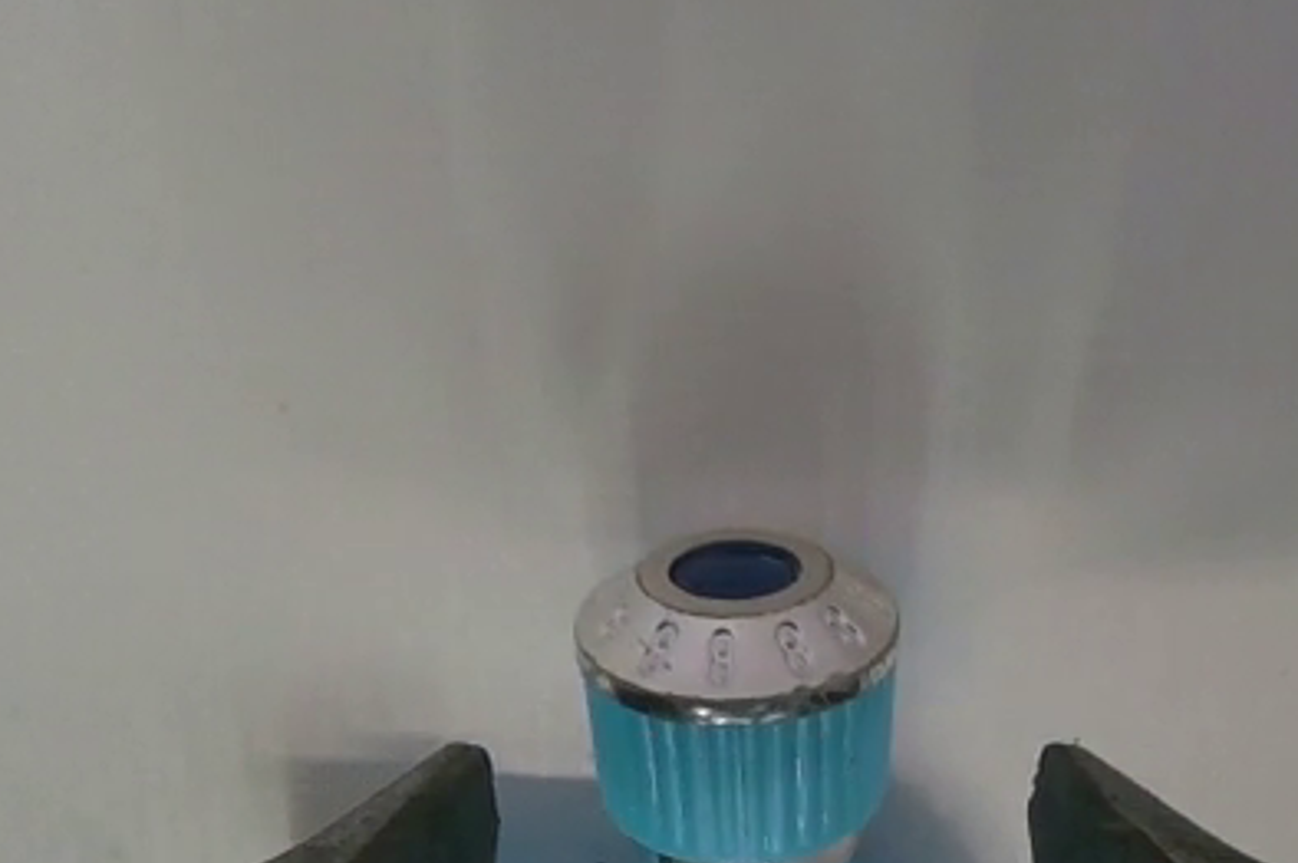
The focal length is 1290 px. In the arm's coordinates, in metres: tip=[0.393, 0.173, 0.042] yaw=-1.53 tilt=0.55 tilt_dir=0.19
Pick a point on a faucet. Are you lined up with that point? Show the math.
Faucet: pixel (739, 657)
Where the gripper would land: (758, 770)
Gap right in the picture ≈ -0.002 m
Gap up in the picture ≈ 0.014 m
Picture right, in the arm's axes = (cos(yaw), sin(yaw)) = (cos(-1.53), sin(-1.53)) = (0.041, -0.999)
Picture up, in the arm's axes = (-sin(yaw), cos(yaw)) = (0.999, 0.041)
Move = gap right × picture right + gap up × picture up = -0.002 × (0.041, -0.999) + 0.014 × (0.999, 0.041) = (0.014, 0.003) m
Target = tip + move = (0.393, 0.173) + (0.014, 0.003) = (0.407, 0.176) m
Length of the move = √(0.014² + 0.003²) = 0.014 m
Lined up (within 0.02 m)? 0.014 < 0.02, so yes
